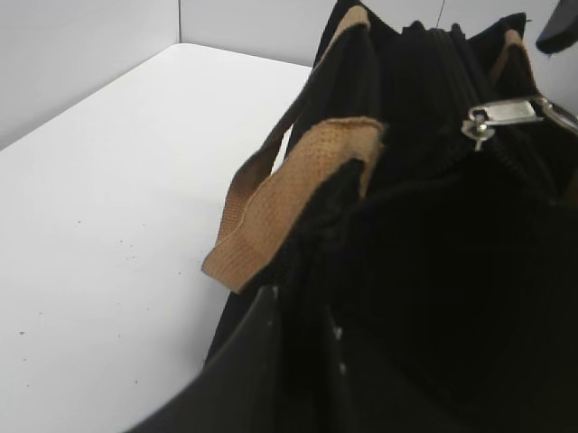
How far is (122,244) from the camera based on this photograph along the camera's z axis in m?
0.272

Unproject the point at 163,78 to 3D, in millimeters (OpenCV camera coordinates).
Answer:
(-138, -134, 478)

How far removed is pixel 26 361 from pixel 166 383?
0.207ft

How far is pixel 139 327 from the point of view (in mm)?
226

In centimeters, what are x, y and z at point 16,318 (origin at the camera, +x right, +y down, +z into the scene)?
(-13.3, 5.6, 21.6)

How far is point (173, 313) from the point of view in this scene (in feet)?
0.775

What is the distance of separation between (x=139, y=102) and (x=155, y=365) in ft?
0.954

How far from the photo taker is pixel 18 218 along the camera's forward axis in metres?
0.275

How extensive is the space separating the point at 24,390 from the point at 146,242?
0.343 feet

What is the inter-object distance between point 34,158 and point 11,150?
0.85 inches

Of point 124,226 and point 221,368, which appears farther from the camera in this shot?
point 124,226

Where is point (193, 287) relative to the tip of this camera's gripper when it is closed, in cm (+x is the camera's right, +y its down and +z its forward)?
(-5.8, 1.5, 13.3)

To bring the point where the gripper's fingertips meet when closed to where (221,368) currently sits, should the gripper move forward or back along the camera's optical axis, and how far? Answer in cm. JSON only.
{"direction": "back", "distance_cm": 4.2}

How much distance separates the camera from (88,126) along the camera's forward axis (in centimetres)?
37.9

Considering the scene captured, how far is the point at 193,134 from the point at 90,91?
144 millimetres

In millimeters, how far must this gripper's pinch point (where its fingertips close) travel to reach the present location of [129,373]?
124

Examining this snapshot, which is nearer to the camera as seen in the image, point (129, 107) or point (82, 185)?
point (82, 185)

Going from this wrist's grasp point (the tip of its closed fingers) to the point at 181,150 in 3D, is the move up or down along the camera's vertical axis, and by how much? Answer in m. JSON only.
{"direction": "up", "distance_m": 0.078}

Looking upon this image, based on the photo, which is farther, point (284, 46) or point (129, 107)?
point (284, 46)

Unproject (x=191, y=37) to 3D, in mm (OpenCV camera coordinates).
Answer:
(-144, -238, 636)

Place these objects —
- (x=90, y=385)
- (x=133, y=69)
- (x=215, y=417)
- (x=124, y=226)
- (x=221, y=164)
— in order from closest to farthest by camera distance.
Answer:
(x=215, y=417) → (x=90, y=385) → (x=124, y=226) → (x=221, y=164) → (x=133, y=69)

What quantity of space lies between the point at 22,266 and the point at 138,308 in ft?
0.231

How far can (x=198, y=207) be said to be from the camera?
31.4 centimetres

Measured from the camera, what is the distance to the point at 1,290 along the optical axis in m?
0.228

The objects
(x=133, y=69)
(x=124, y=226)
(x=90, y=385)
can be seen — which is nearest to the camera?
(x=90, y=385)

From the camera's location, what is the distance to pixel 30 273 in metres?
0.242

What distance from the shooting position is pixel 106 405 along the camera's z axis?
0.192 meters
